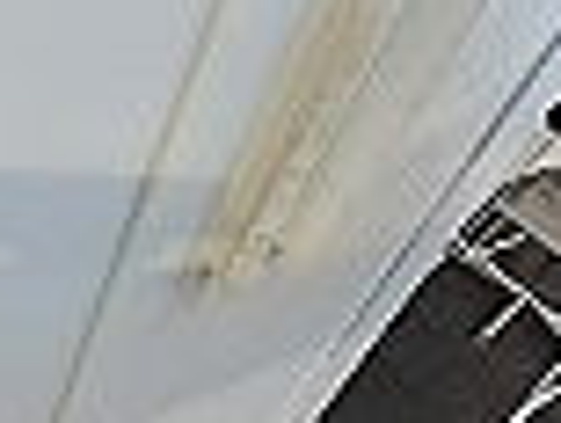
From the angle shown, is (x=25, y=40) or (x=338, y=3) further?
(x=338, y=3)

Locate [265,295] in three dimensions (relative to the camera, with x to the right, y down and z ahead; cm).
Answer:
(-1.2, 6.5, 50.9)

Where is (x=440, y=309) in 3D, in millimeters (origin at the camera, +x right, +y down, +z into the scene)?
(504, 317, 2179)

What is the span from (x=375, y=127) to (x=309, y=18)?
0.308 feet

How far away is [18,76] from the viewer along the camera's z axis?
0.214 meters

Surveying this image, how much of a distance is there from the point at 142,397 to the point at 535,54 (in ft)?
1.347

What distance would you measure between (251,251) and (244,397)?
1.088ft

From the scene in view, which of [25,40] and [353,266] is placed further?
[353,266]

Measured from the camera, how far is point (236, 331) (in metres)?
0.518

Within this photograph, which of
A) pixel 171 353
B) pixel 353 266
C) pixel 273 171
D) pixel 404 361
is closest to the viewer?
pixel 273 171

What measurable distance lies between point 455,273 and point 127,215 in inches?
87.30

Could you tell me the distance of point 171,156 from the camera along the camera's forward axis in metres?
0.303

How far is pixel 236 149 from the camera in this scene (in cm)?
33.4

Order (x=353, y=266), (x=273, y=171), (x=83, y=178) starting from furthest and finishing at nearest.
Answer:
(x=353, y=266)
(x=273, y=171)
(x=83, y=178)

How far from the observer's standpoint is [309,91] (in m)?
0.325

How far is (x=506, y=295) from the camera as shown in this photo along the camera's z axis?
239.9cm

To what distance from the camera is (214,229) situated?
0.372 m

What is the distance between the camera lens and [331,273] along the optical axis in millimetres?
585

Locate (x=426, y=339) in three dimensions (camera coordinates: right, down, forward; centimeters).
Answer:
(42.6, 38.1, 201.8)

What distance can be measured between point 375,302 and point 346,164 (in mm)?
389

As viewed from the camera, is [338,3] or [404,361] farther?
[404,361]

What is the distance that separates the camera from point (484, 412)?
6.058 feet

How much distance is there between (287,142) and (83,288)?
12.8 centimetres
